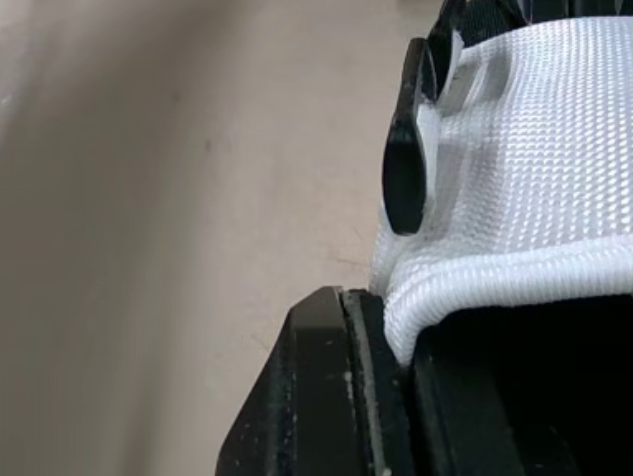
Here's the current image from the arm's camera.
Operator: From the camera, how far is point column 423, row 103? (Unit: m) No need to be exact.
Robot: 0.10 m
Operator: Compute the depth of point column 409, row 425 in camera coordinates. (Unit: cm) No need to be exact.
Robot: 6 cm
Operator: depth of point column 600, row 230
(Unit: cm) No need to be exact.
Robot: 7 cm
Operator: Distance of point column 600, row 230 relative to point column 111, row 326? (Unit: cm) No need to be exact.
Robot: 10 cm
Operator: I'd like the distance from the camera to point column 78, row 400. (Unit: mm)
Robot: 128 mm
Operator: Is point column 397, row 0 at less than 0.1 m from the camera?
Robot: nope
